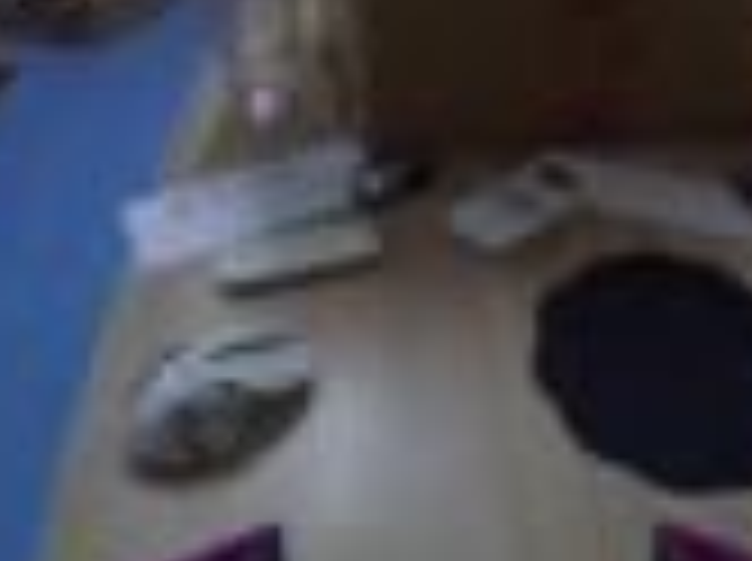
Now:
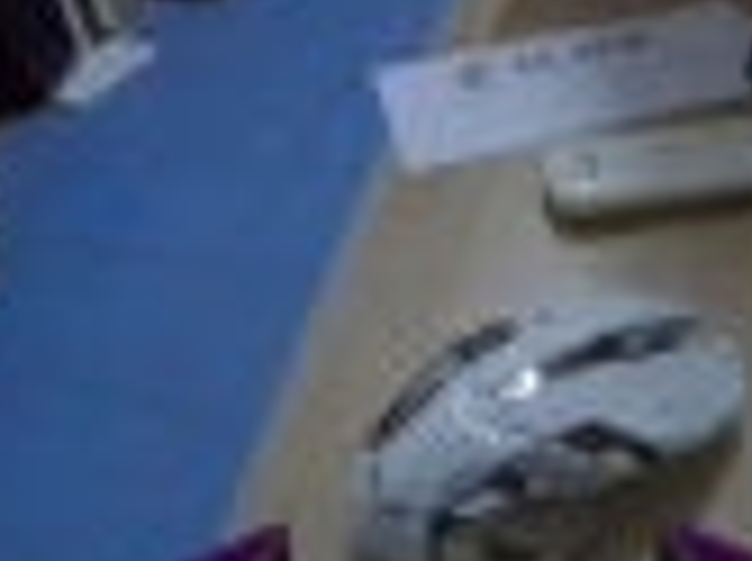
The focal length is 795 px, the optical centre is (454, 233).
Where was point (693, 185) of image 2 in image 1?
[298, 266]
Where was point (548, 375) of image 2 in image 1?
[205, 363]
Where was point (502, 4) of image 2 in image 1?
[203, 148]
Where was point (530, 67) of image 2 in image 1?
[215, 198]
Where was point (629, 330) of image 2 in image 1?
[248, 341]
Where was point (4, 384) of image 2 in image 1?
out of view
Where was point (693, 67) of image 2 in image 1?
[314, 190]
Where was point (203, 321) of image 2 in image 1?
out of view
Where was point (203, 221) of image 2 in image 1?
out of view
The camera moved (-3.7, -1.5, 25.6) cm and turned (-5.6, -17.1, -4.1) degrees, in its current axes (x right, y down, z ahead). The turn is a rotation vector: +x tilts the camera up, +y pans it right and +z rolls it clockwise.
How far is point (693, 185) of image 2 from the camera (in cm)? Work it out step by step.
Match in image 1: (298, 266)
Lens distortion: too large to triangulate
Estimated depth ≈ 31.0 cm
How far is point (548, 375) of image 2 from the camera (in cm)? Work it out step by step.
Match in image 1: (205, 363)
Lens distortion: too large to triangulate
Estimated depth ≈ 22.2 cm
